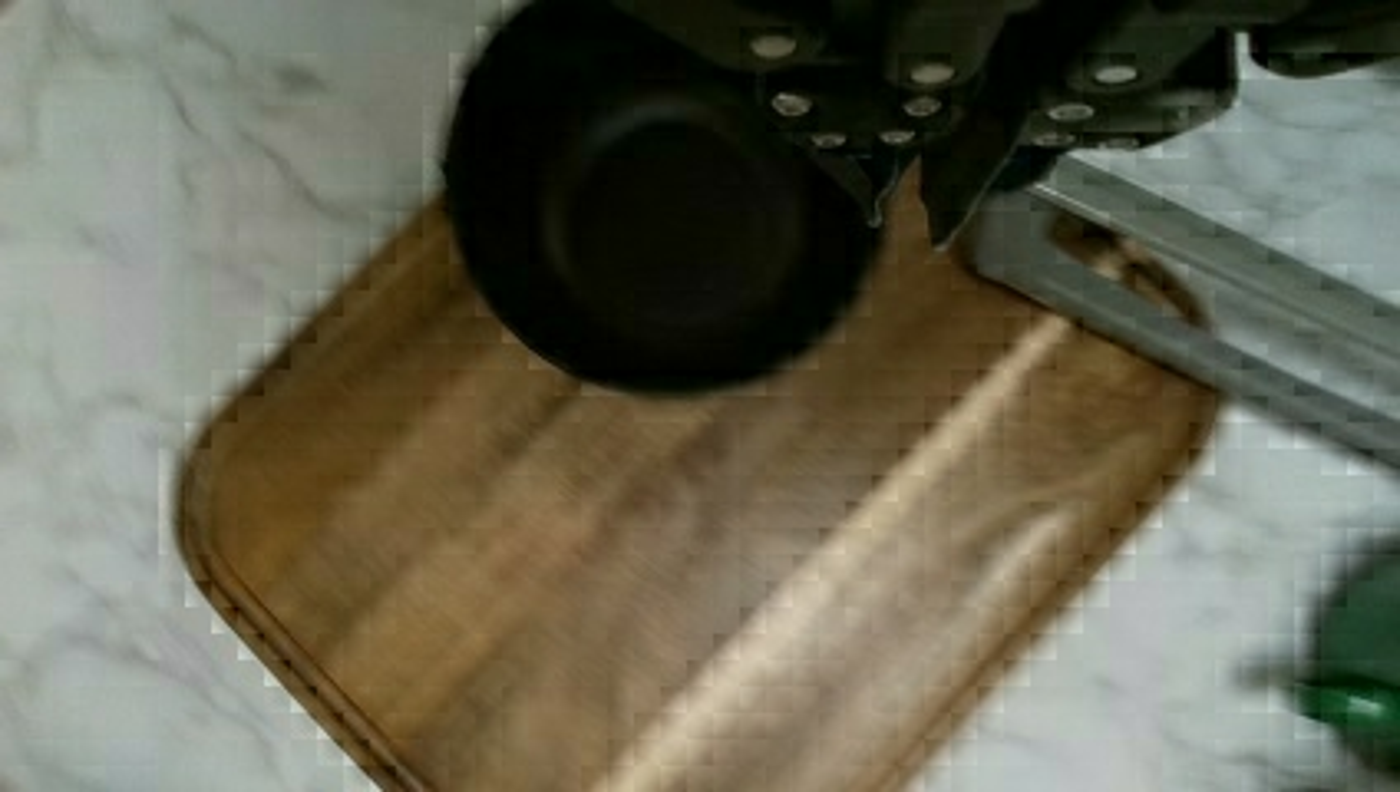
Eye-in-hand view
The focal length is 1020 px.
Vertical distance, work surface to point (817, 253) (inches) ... 1.5
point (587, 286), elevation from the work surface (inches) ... 0.7
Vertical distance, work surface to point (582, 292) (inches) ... 0.8
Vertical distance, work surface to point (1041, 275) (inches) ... 1.0
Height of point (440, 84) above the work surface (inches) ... 0.0
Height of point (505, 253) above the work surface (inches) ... 2.0
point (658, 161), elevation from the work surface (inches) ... 0.7
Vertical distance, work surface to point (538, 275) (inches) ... 1.3
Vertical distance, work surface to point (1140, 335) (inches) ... 0.8
